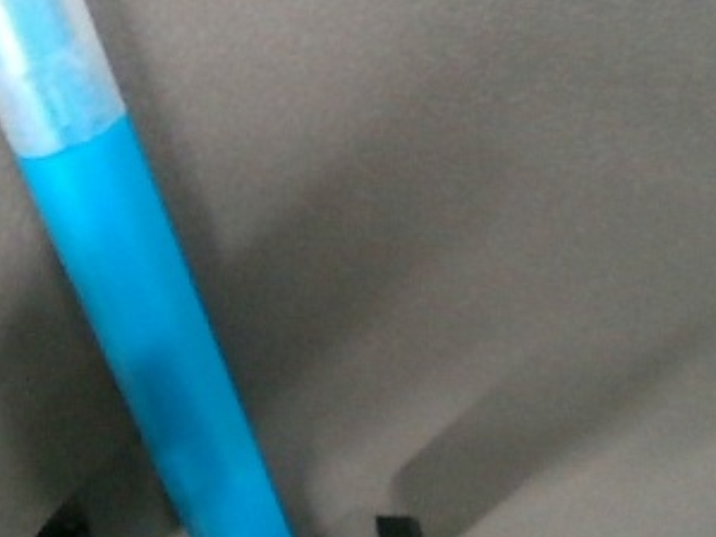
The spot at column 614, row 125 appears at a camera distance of 0.14 metres.
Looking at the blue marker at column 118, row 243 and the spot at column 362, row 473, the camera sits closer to the blue marker at column 118, row 243.
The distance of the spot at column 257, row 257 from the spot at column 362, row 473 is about 0.05 metres.
